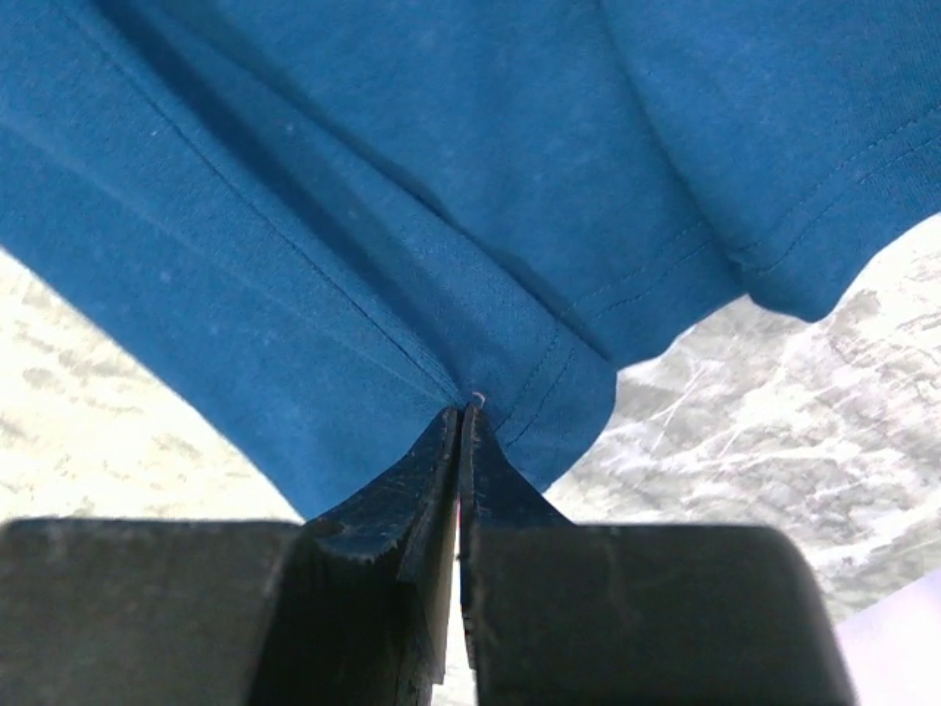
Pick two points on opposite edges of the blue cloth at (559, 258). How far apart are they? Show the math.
True size ≈ 21.9 cm
Edge pixels: (18, 258), (869, 258)
Apparent size = 869 − 18 = 851 px
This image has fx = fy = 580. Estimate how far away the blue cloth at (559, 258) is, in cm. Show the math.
Depth = focal length × true size ÷ apparent size = 580 × 21.9 ÷ 851 = 14.9 cm
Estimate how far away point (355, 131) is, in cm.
13.8
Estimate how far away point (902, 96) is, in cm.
12.8
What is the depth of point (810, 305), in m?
0.141
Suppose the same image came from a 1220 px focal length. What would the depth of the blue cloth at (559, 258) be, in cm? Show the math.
Depth = focal length × true size ÷ apparent size = 1220 × 21.9 ÷ 851 = 31.4 cm
